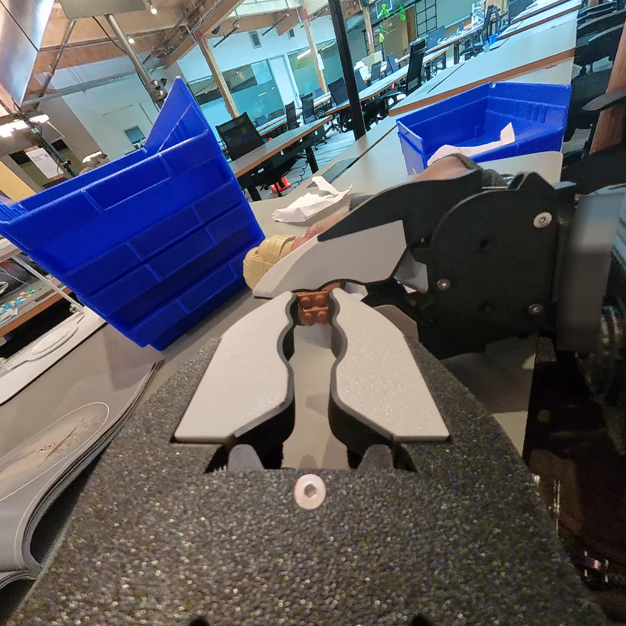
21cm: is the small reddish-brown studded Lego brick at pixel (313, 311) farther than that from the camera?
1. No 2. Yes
1. No
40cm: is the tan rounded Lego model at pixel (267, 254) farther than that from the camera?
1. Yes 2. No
2. No
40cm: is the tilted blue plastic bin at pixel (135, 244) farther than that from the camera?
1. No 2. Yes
1. No
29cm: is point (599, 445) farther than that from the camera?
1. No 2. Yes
1. No
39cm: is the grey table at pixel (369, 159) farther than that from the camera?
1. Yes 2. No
1. Yes
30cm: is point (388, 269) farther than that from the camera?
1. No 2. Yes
1. No
